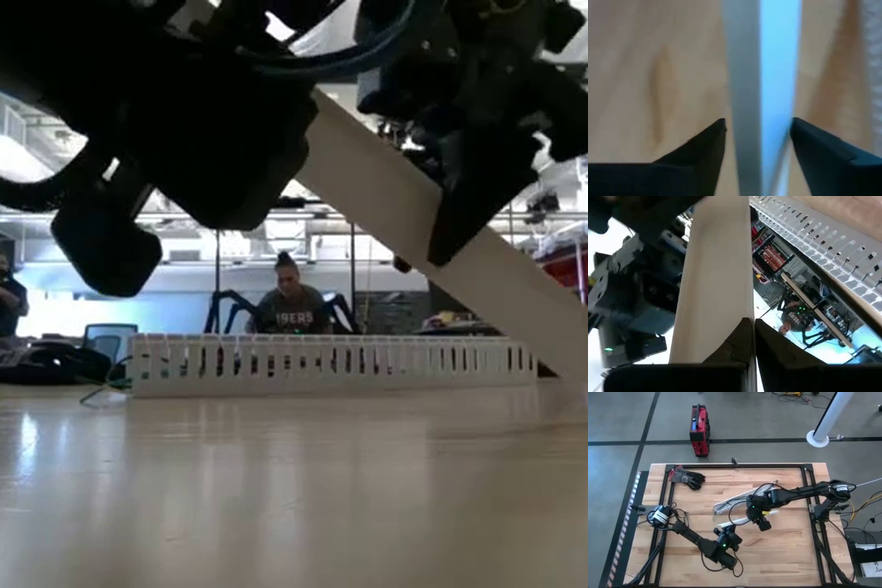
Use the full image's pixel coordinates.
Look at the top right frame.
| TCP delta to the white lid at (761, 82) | 0.5 cm left, 3.5 cm up and 2.2 cm back. |
